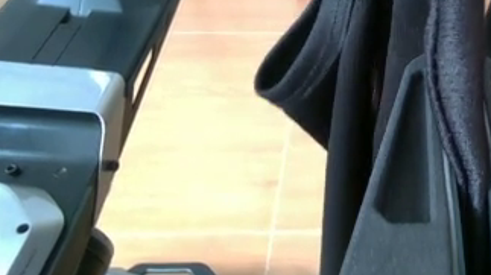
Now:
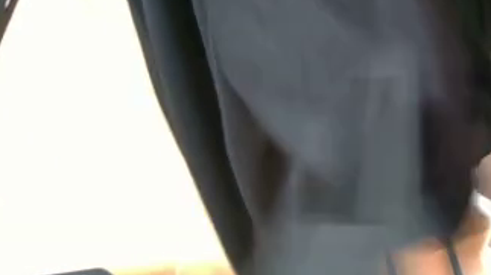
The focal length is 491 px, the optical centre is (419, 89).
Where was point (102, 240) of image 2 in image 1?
[202, 234]
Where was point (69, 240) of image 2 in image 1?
[173, 230]
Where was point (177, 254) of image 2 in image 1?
[267, 256]
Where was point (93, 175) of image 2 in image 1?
[198, 170]
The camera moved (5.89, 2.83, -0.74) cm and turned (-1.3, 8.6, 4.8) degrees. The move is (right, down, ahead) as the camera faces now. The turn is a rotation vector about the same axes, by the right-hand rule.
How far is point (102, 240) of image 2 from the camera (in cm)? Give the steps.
In image 1: (202, 234)
Lens distortion: too large to triangulate
Depth ≈ 112.6 cm
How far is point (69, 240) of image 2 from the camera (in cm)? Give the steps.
In image 1: (173, 230)
Lens distortion: too large to triangulate
Depth ≈ 111.7 cm
